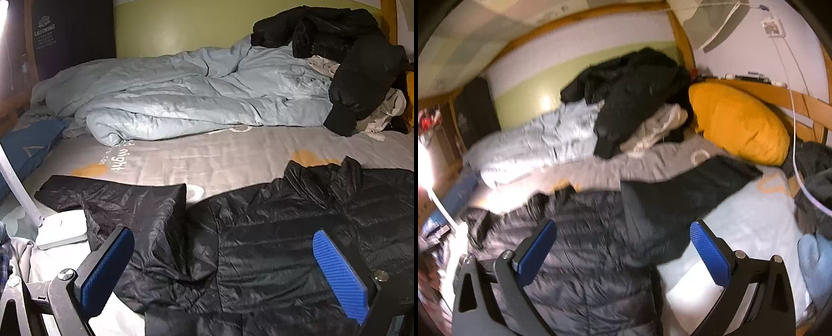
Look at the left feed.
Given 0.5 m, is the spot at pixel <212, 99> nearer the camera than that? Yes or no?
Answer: no
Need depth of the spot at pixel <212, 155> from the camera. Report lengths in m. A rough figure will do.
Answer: 0.55 m
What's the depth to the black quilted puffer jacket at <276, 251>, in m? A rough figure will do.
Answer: 0.27 m
